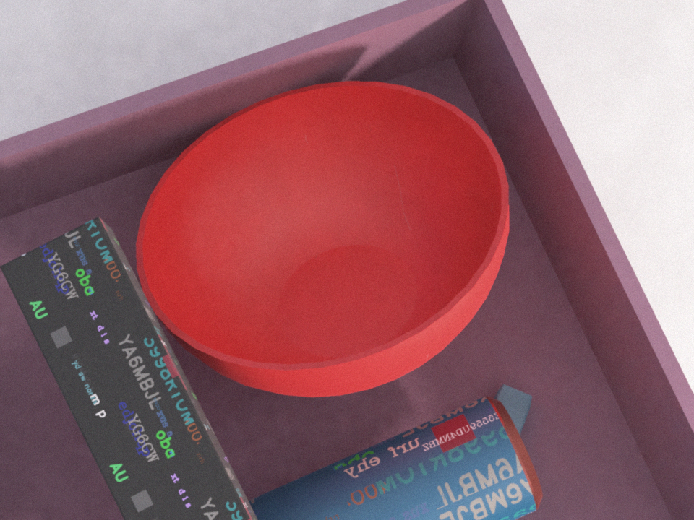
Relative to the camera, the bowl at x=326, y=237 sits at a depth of 29.8 in.
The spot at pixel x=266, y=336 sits 28.5 in from the camera.
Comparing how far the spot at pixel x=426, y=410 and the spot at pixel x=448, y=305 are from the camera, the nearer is the spot at pixel x=448, y=305.
